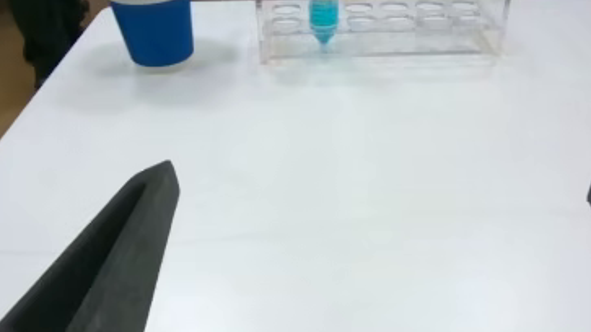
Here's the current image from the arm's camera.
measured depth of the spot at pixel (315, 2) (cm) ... 49
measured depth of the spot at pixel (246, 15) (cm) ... 61
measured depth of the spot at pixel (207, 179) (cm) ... 38
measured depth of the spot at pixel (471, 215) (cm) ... 33
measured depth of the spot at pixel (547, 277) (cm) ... 29
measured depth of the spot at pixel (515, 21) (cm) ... 58
